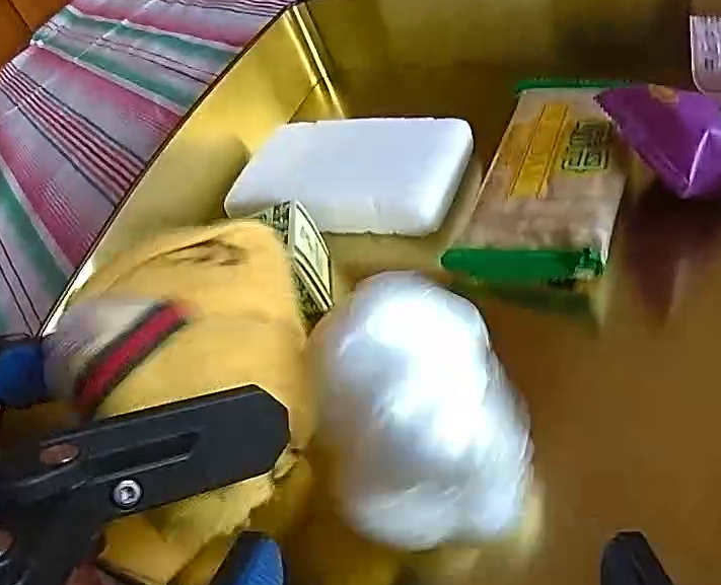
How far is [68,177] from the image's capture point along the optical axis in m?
0.390

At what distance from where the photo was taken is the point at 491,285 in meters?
0.214

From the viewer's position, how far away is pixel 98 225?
13.17 inches

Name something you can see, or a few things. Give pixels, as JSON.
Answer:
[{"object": "clear plastic bag ball", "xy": [423, 406]}]

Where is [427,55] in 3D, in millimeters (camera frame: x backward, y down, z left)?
(-309, -125, -32)

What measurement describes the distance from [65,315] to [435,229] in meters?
0.138

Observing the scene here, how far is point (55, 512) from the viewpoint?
8.6 centimetres

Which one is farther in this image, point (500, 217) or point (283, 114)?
point (283, 114)

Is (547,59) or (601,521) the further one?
(547,59)

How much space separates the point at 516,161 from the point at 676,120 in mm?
61

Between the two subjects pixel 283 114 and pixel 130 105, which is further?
pixel 130 105

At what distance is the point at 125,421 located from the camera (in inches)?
4.18

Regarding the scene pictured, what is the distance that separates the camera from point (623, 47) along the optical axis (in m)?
0.260

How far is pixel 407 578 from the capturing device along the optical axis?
0.163 metres

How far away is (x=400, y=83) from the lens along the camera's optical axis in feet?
1.034

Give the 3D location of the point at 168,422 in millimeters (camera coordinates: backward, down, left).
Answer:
(-110, 23, 36)

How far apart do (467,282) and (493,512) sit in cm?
9.2

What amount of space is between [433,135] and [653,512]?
6.54 inches
